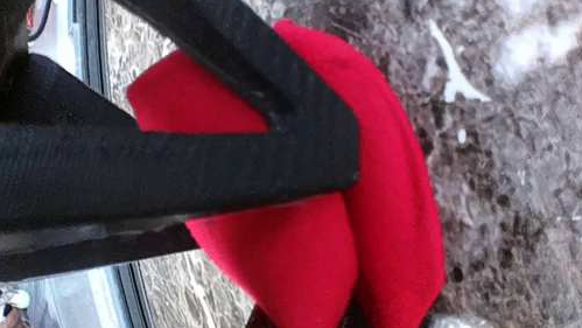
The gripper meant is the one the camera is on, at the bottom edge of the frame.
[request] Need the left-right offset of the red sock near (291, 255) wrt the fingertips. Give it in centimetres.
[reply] Left by 0.3 centimeters.
